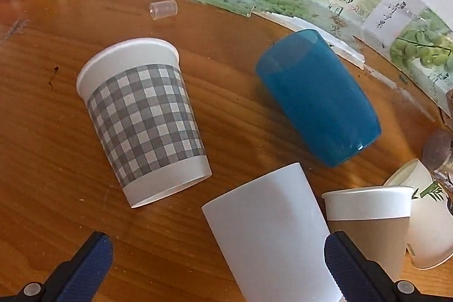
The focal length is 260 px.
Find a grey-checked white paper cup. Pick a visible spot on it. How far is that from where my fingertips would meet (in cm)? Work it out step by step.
Where the fingertips would meet: pixel (216, 227), depth ≈ 13.1 cm
Grey-checked white paper cup: pixel (143, 120), depth ≈ 12.4 cm
Ahead = object depth - fingertip depth = 12.4 - 13.1 = -0.7 cm
Right of the fingertips ≈ -3.6 cm
Down from the fingertips ≈ -5.5 cm
Straight-line distance = √(ahead² + right² + down²) = √((-0.7)² + (-3.6)² + (-5.5)²) = 6.6 cm
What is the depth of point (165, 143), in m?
0.125
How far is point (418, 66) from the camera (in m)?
0.298
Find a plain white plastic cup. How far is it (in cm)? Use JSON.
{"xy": [272, 249], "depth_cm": 12.3}
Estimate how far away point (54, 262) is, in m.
0.140
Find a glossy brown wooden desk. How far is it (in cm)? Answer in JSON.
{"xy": [9, 199], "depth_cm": 14.5}
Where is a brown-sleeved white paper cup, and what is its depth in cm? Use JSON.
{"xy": [373, 228], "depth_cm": 12.6}
